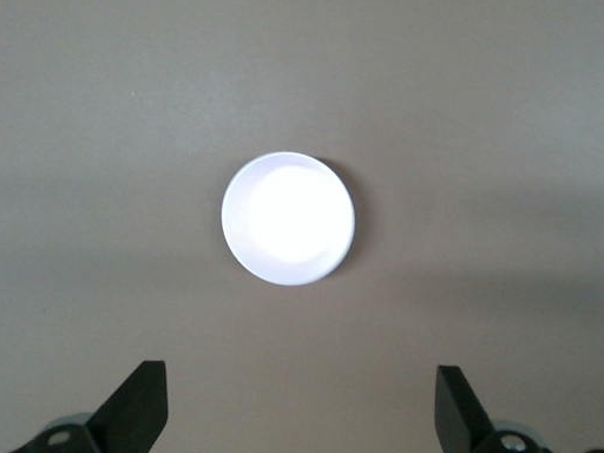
How do the spot at pixel (425, 157) and the spot at pixel (78, 186) compare, which is closer to the camera?
=> the spot at pixel (425, 157)
In the actual world, the spot at pixel (385, 263) is how far from the spot at pixel (146, 164)?
=> 26.0 centimetres
I need the actual distance from the spot at pixel (425, 157) to the spot at pixel (418, 360), not the on-screen one.
=> 20.2 centimetres
Give me the range from the camera to the spot at pixel (343, 269).
=> 45.4 centimetres
What's the range from the camera to the spot at pixel (385, 263)?
=> 44.6 centimetres
I'd like the distance from the camera to the spot at pixel (418, 360).
=> 45.4 centimetres
How much distance separates the camera from the spot at pixel (146, 164)?
=> 47.3 centimetres
how far between the spot at pixel (78, 186) and the spot at pixel (417, 268)
=> 35.8 centimetres
